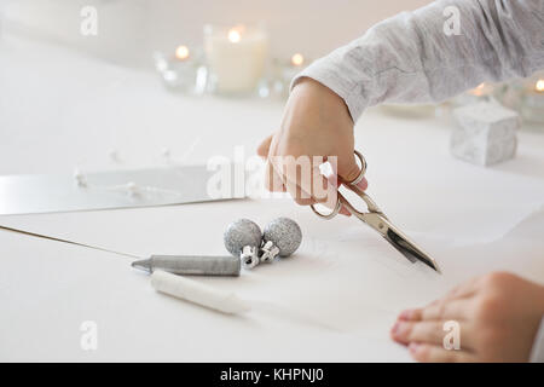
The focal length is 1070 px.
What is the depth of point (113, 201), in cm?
87.3
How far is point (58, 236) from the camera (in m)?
0.810
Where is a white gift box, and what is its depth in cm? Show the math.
Location: (485, 133)
Endpoints: (451, 140), (519, 125)
Size in pixels = √((519 − 451)² + (140 − 125)²) = 70 px
Physical size ≈ 6.2 cm
Depth = focal length × physical size / size in pixels = 1070 × 6.2 / 70 = 94.8 cm
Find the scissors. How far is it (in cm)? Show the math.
Location: (378, 220)
Endpoints: (341, 182), (439, 272)
Size in pixels = √((439 − 341)² + (272 − 182)²) = 133 px
Physical size ≈ 9.7 cm
Depth = focal length × physical size / size in pixels = 1070 × 9.7 / 133 = 78.0 cm
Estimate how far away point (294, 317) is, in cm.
70.9
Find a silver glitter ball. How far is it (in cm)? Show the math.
Location: (283, 235)
Endpoints: (268, 223), (296, 248)
Size in pixels = √((296 − 268)² + (248 − 223)²) = 38 px
Physical size ≈ 2.7 cm
Depth = focal length × physical size / size in pixels = 1070 × 2.7 / 38 = 76.0 cm
